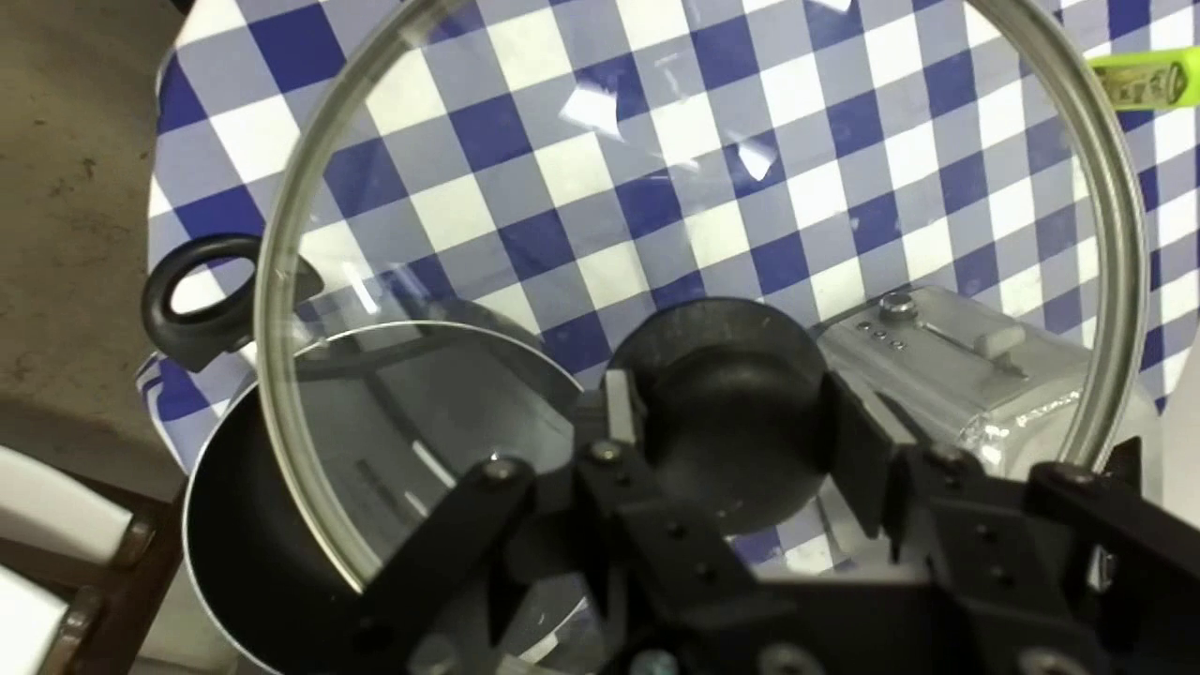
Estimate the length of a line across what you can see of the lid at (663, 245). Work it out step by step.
Real size ≈ 24.3 cm
Edges: (256, 315), (1128, 167)
Size in pixels = √((1128 − 256)² + (315 − 167)²) = 884 px
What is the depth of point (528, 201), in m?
0.471
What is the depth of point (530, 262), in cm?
48.3
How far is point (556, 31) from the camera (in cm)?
44.5
